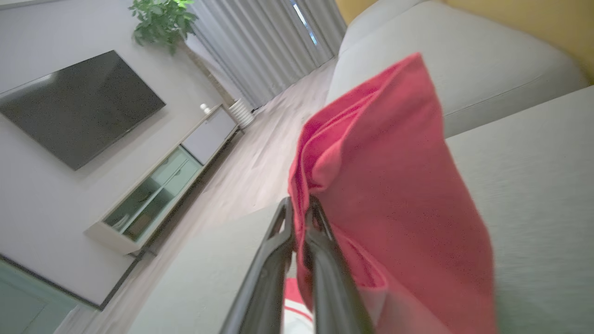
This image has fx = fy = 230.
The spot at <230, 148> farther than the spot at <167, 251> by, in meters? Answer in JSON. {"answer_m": 1.33}
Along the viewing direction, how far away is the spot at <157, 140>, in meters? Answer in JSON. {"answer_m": 2.48}
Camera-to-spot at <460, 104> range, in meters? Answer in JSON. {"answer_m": 0.42}
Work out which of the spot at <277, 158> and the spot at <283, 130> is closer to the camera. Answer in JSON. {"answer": "spot at <277, 158>"}
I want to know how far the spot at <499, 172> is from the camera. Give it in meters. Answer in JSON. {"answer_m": 0.24}
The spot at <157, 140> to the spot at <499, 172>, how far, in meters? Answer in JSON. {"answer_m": 2.88}
